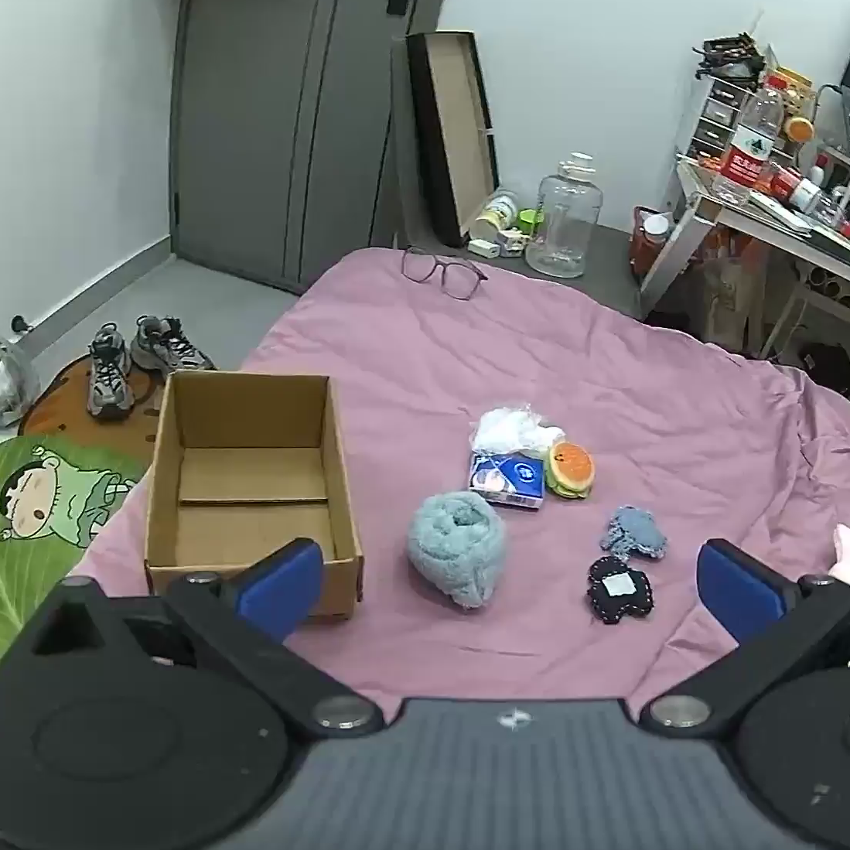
- Is the cardboard box @ (249, 471) found to the left or right of the blue towel @ (455, 541) in this wrist-cam image?
- left
- Given the location of the blue tissue pack @ (499, 478), what camera-frame translation (left/right, up/down, forward/back) would bring the cardboard box @ (249, 471) to it? Answer in meters. No need to be exact.
- right by 0.24 metres, then down by 0.01 metres, then forward by 0.06 metres
- Suppose the fingers open to 0.2 metres. Is the blue towel @ (455, 541) too wide to slip between them? Return a boolean.
- false
- Does the width of the blue tissue pack fall short of 0.05 metres? Return a boolean.
- false
